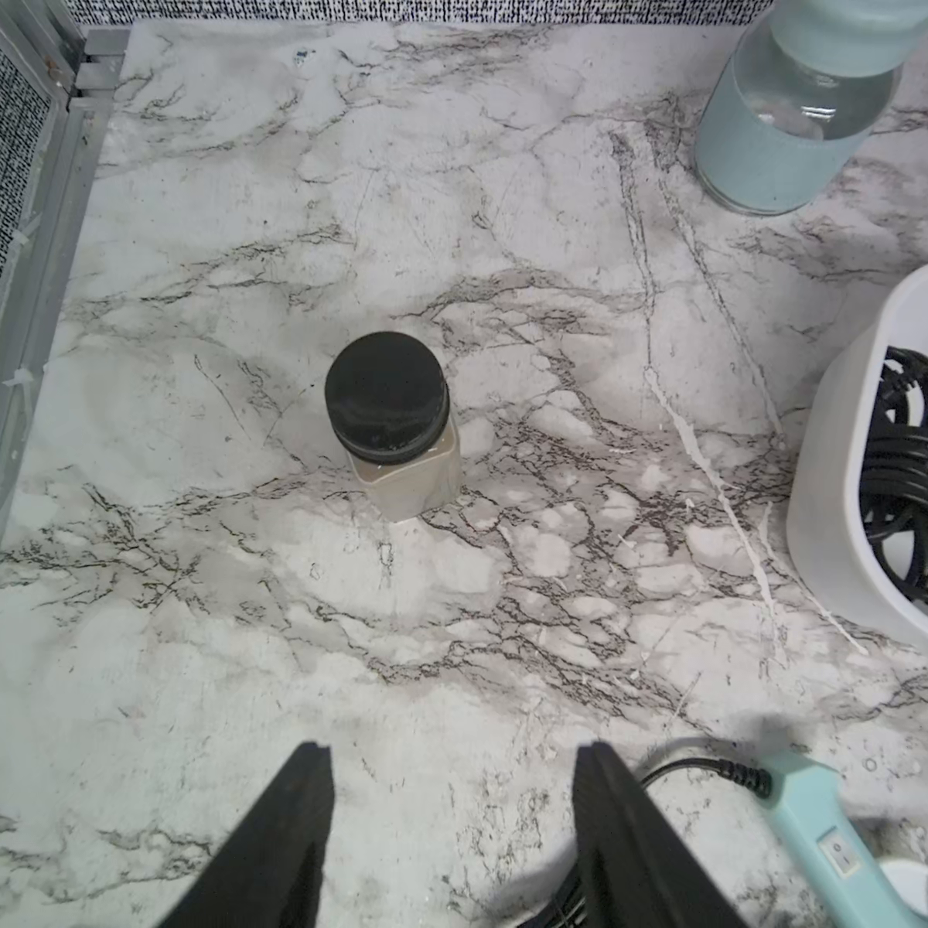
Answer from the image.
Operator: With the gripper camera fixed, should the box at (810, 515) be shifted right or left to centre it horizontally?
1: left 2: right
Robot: 1
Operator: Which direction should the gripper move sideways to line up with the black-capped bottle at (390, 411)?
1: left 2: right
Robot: 1
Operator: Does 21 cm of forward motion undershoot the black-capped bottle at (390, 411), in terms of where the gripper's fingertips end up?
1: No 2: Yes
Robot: 1
